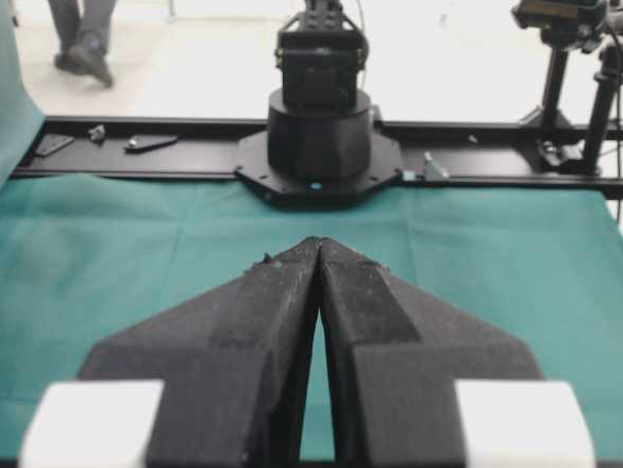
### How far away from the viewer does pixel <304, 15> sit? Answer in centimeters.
Close to 65 centimeters.

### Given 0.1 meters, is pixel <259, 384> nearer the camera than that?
Yes.

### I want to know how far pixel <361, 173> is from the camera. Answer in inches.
Pixel <361, 173> sits about 28 inches away.

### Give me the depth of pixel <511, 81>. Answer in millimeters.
I'd estimate 3171 millimeters.

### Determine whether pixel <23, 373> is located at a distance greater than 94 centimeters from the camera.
No.

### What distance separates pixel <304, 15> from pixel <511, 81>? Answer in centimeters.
274 centimeters or so.

